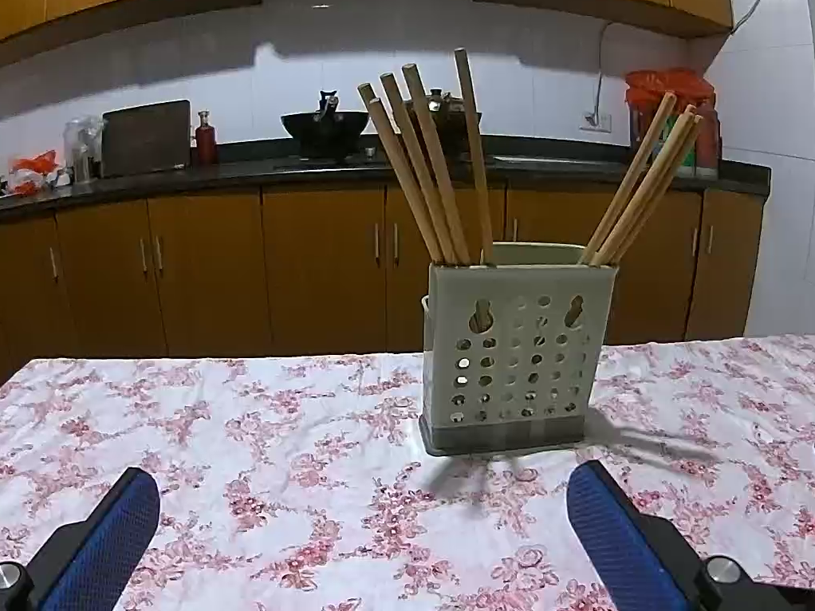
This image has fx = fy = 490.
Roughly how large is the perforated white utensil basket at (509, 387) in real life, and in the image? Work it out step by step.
Real size ≈ 15.9 cm
Opposite edges: (515, 449), (521, 242)
Size in pixels = √((521 - 515)² + (449 - 242)²) = 207 px
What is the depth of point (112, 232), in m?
1.479
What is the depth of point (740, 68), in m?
1.437
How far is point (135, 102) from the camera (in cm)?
184.1
